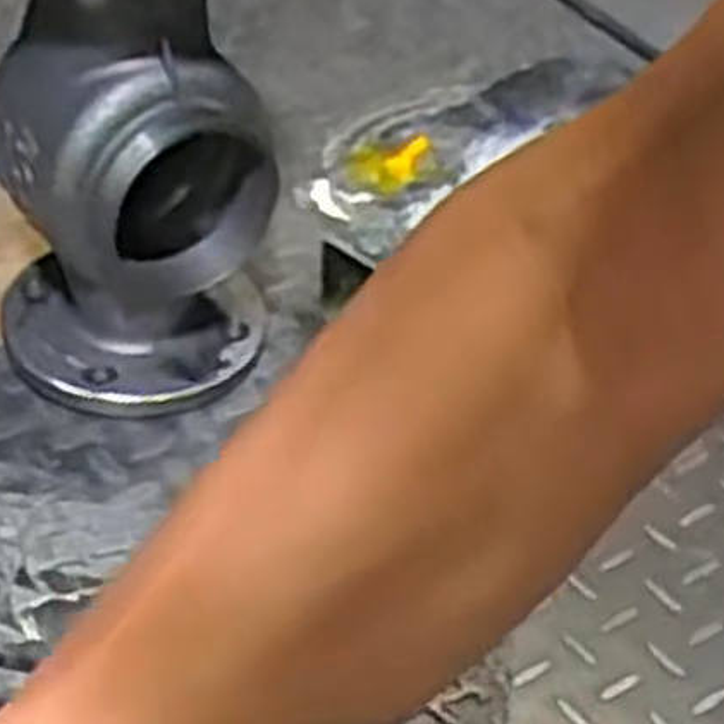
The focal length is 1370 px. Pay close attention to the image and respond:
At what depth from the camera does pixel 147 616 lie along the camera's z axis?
28.2 cm

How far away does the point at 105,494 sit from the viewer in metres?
0.743

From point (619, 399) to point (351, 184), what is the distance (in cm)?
40.1

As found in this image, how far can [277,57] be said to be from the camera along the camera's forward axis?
1200 mm

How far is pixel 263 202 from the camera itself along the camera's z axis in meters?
0.740

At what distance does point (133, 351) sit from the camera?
2.620 feet

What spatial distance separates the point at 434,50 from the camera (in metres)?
1.104

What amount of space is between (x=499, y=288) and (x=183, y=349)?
0.535 meters

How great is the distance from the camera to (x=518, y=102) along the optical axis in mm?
744

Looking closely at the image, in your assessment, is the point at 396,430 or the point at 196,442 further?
the point at 196,442

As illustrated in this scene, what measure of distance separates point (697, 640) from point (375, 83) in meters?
0.564

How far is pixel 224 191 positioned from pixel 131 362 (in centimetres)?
11.1

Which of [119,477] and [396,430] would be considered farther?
[119,477]

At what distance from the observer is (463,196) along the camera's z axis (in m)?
0.310

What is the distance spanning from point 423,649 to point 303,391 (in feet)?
0.204

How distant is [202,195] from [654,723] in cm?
38.1

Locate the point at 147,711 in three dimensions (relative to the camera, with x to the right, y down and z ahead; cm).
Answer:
(-4.4, 7.1, 27.1)

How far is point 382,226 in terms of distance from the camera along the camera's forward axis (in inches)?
25.69

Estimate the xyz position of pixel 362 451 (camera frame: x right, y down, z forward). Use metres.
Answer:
(0.000, 0.019, 0.283)

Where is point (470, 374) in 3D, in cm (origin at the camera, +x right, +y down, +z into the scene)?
(2.2, 0.3, 28.6)
